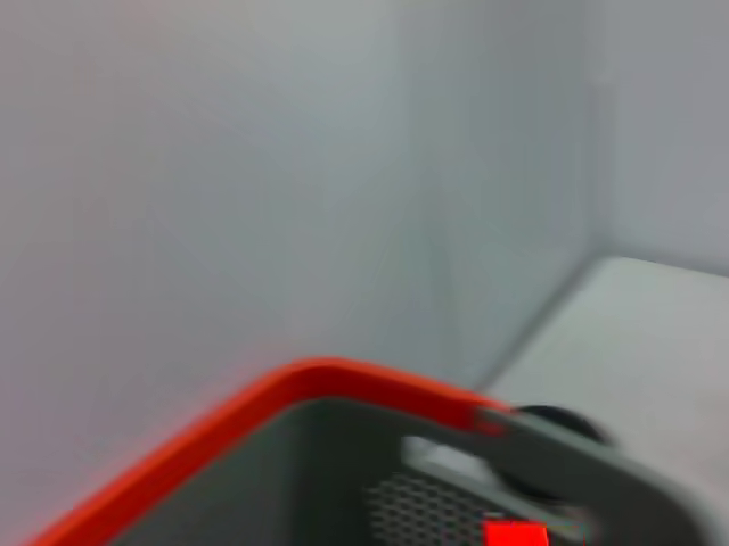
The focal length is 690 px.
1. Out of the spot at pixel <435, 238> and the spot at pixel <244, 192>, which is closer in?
The spot at pixel <244, 192>.
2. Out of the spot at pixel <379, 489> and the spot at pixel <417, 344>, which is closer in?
The spot at pixel <379, 489>.
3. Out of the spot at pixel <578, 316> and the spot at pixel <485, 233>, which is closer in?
The spot at pixel <485, 233>.
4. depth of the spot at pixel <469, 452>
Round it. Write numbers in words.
Thirty-nine centimetres.
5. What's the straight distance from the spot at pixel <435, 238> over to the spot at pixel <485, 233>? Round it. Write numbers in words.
Nine centimetres.
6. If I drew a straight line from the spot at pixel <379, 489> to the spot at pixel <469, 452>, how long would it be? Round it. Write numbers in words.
Eight centimetres.
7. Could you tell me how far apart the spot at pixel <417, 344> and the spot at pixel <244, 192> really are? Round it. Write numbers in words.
Twenty-five centimetres.
